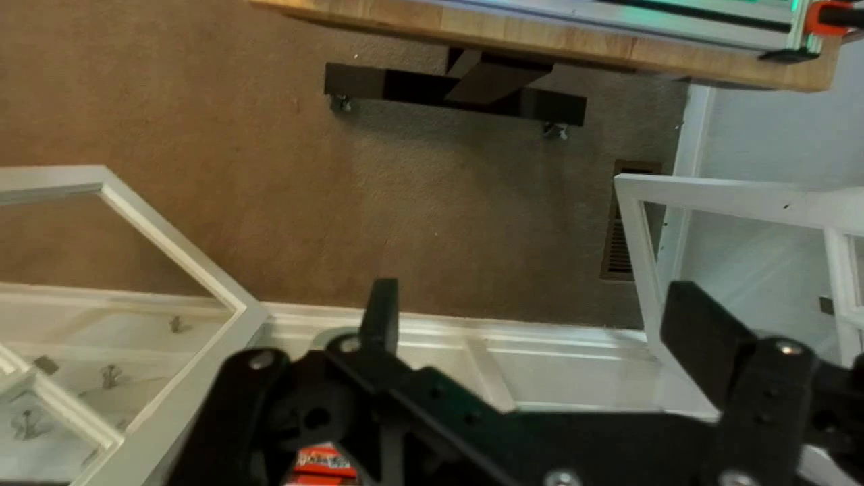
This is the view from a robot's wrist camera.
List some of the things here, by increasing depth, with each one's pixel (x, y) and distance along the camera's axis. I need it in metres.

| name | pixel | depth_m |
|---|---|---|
| wooden top desk | [448, 25] | 0.497 |
| white glass cabinet door | [109, 443] | 0.592 |
| white glass cabinet door | [817, 232] | 0.816 |
| brown floor vent | [616, 263] | 1.429 |

